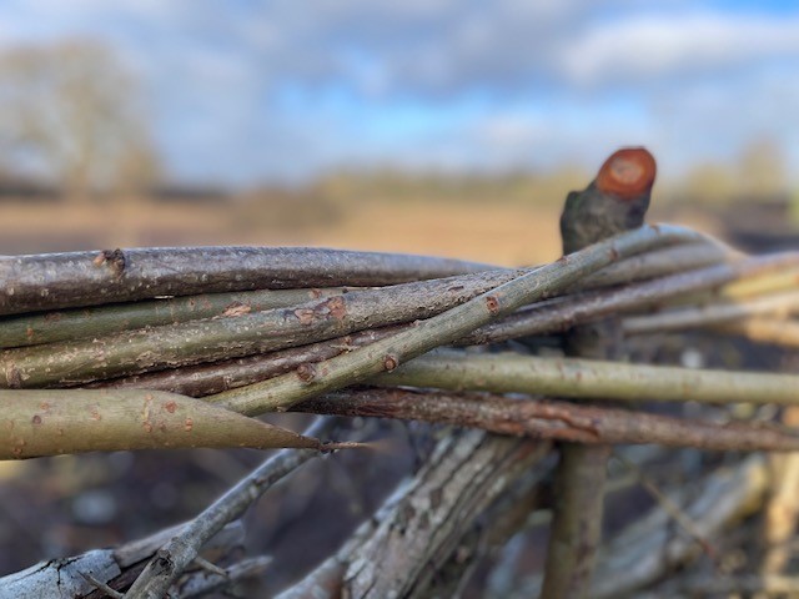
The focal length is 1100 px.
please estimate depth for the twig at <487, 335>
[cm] Roughly 83.0 centimeters
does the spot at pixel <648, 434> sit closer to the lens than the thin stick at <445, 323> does No
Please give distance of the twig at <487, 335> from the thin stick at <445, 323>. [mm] Roughly 78 millimeters
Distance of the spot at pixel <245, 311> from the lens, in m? Roughly 0.767 meters
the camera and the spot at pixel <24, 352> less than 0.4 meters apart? No
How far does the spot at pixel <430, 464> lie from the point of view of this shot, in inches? Roughly 38.3 inches
